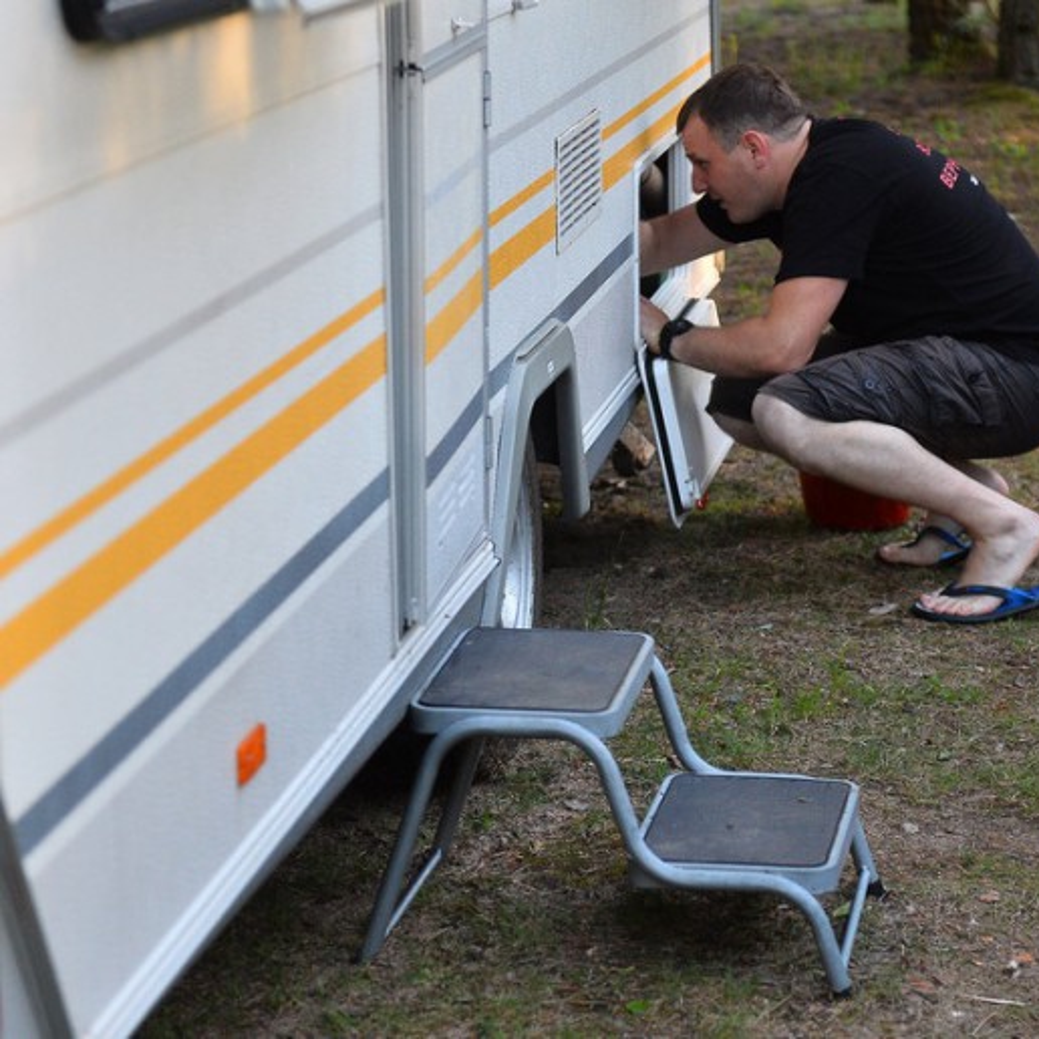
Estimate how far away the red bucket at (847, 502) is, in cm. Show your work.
Edge pixels: (799, 486), (907, 522)
Physical size ≈ 32.8 cm
Size in the image = √((907 - 799)² + (522 - 486)²) = 114 px
Focal length ≈ 2030 px
Depth = focal length · physical size / size in the image = 2030 · 32.8 / 114 = 584.1 cm
